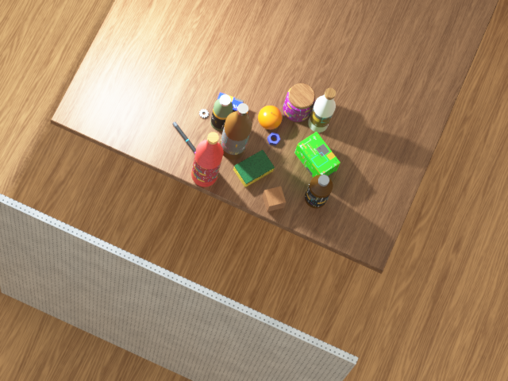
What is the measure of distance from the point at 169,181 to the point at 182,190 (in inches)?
2.15

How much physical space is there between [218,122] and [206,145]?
24.5 centimetres

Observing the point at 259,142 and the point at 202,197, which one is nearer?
the point at 259,142

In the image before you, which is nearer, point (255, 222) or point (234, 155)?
point (234, 155)

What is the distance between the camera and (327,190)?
4212 millimetres

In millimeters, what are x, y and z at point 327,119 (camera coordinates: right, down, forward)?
(212, -205, 4308)

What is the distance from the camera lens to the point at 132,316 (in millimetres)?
4416

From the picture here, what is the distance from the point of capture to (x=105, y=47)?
14.481ft

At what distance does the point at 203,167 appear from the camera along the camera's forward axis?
416.2cm

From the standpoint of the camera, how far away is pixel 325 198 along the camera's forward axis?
4247 millimetres

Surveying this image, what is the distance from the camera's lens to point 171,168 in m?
4.31

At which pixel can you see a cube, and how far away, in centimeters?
(274, 198), 426.4 centimeters

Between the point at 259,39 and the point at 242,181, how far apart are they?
1.516 feet

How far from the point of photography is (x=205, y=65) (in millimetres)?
4430

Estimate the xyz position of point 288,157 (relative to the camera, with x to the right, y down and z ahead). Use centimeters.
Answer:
(10.1, -9.6, 436.4)

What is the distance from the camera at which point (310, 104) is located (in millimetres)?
4306

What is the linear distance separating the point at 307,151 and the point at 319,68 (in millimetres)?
306

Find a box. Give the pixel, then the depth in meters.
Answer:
(317, 155), 4.295 meters
